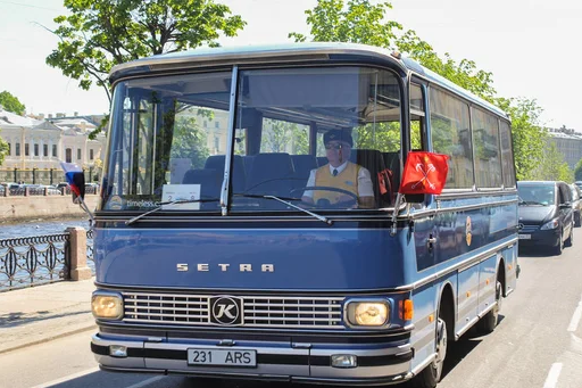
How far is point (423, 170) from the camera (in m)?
6.64
